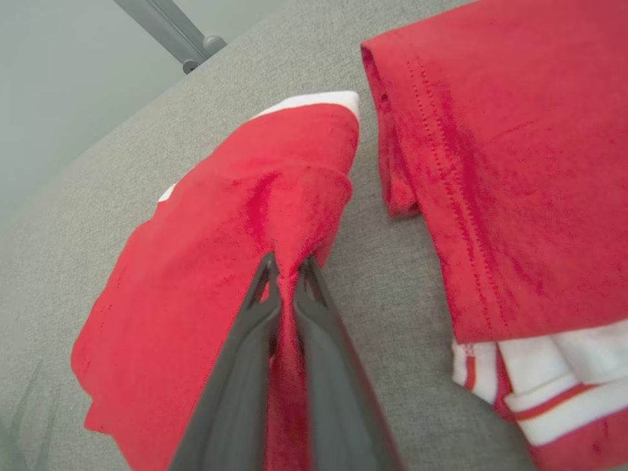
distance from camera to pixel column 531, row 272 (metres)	0.125
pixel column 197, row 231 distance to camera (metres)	0.120
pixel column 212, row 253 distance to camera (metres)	0.117
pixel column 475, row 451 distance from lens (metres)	0.130
